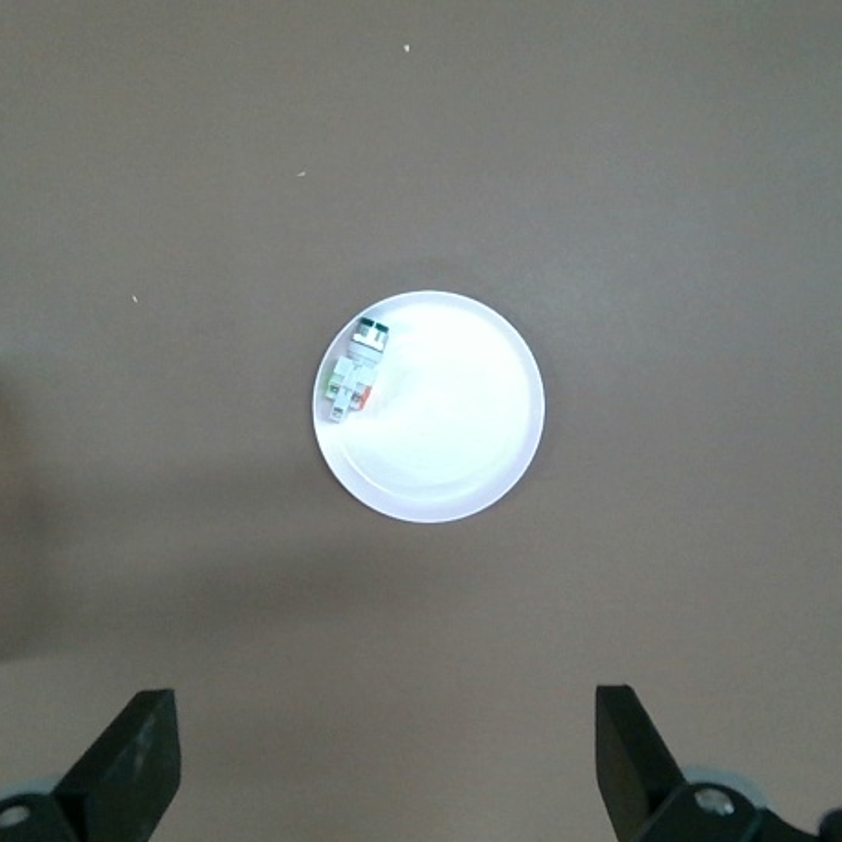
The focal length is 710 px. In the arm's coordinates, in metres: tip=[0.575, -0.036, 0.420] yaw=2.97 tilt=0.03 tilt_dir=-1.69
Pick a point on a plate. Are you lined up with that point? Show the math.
Plate: at (457, 441)
Spot straight below the gripper: (416, 473)
Error right in the picture: about 0.034 m
Error up in the picture: about 0.027 m
Picture right, in the arm's axes = (cos(yaw), sin(yaw)) = (cos(2.97), sin(2.97)) = (-0.985, 0.171)
Picture up, in the arm's axes = (-sin(yaw), cos(yaw)) = (-0.171, -0.985)
Move = error right * picture right + error up * picture up = 0.034 * (-0.985, 0.171) + 0.027 * (-0.171, -0.985) = (-0.038, -0.021) m
New position = tip + move = (0.575, -0.036) + (-0.038, -0.021) = (0.537, -0.057) m
Length of the move = sqrt((-0.038)^2 + (-0.021)^2) = 0.043 m
Lined up (within 0.02 m)? 0.043 >= 0.02, so no
